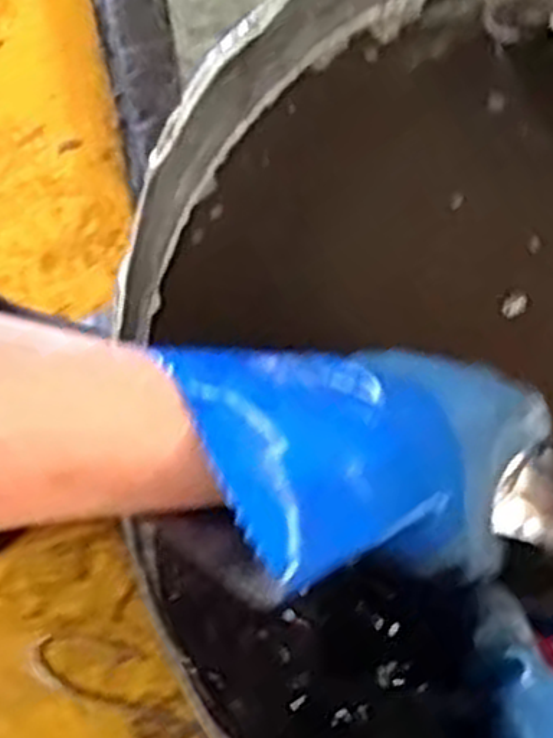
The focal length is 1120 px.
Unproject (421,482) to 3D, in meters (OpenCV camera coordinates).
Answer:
(0.056, 0.043, 0.427)

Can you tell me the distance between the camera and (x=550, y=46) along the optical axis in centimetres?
63.2

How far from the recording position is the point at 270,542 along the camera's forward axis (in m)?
0.363

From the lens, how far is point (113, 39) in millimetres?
1008

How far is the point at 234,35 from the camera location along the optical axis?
55.2cm

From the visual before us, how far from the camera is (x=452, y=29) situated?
681mm

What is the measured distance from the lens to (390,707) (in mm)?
518

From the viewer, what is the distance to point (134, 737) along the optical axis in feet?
2.748

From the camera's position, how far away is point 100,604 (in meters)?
0.865

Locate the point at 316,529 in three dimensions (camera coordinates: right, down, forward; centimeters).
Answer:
(1.3, 5.3, 37.0)

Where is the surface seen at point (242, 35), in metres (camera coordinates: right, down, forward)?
(-0.016, -0.164, 0.554)

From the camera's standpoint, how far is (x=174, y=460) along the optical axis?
0.384 metres

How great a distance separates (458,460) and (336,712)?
15.6 cm
